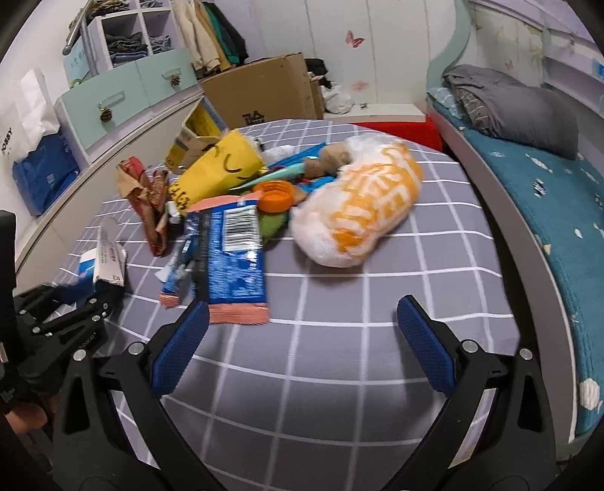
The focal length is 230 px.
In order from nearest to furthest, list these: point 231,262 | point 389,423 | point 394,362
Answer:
point 389,423
point 394,362
point 231,262

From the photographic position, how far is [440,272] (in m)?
0.129

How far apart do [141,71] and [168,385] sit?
1.105m

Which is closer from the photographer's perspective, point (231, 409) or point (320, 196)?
point (231, 409)

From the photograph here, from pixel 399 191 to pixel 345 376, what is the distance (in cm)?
11.7

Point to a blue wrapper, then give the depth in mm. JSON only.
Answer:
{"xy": [230, 257], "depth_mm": 138}

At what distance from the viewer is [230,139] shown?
0.193m

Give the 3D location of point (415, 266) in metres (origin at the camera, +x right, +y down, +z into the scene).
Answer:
(0.072, 0.022, 0.137)

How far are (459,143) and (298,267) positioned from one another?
4.031ft

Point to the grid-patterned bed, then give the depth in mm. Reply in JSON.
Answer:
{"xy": [339, 340], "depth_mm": 115}

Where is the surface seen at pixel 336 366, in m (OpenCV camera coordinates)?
(0.017, 0.068, 0.105)

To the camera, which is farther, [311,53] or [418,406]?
[311,53]

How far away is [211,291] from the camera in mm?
132

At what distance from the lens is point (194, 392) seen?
0.101m

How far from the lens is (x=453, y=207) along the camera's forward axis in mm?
165

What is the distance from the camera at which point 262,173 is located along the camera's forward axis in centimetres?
20.7

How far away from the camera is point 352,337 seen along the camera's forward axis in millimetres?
115

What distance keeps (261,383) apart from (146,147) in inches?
34.33

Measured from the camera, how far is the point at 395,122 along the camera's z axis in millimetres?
1229
